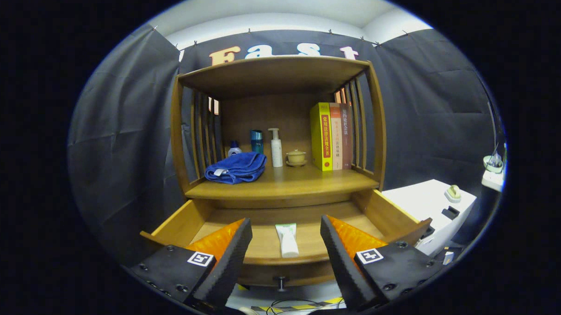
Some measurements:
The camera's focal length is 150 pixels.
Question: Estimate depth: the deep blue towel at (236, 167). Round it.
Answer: 47 cm or so.

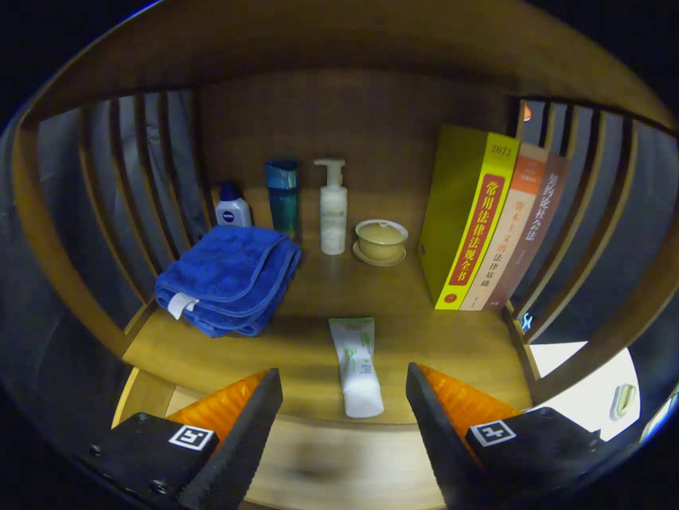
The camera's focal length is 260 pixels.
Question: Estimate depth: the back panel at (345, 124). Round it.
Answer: 35 cm or so.

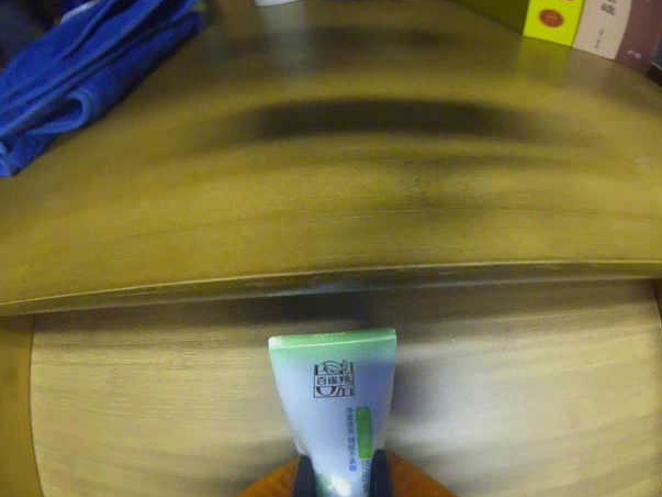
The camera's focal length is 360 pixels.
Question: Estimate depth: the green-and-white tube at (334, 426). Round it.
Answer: 10 cm or so.

